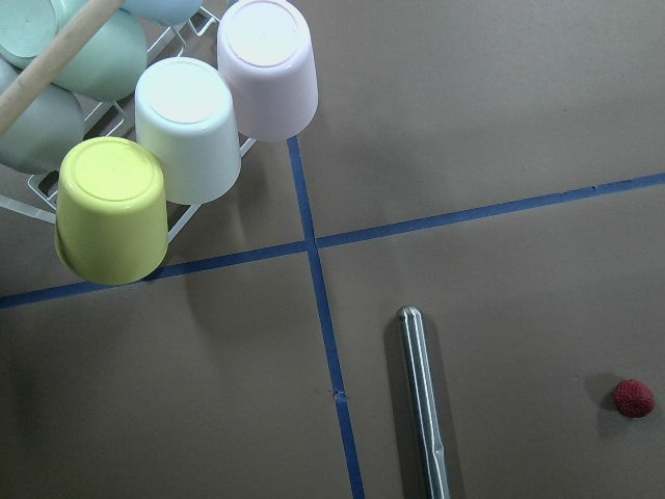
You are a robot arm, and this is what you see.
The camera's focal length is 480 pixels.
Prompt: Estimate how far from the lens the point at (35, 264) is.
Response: 0.431m.

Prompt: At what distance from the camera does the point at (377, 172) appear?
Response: 0.445m.

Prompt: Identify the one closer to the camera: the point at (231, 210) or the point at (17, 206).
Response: The point at (17, 206).

